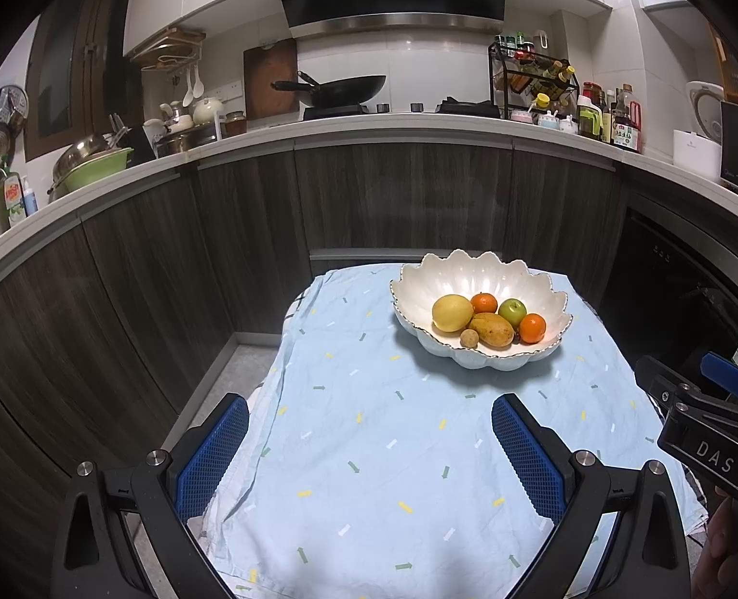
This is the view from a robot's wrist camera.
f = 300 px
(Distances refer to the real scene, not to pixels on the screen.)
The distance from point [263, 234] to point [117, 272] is 46.6 centimeters.
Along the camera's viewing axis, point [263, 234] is 87.3 centimeters out.
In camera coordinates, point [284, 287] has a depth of 97.3 centimeters.
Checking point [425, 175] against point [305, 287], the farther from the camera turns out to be point [305, 287].
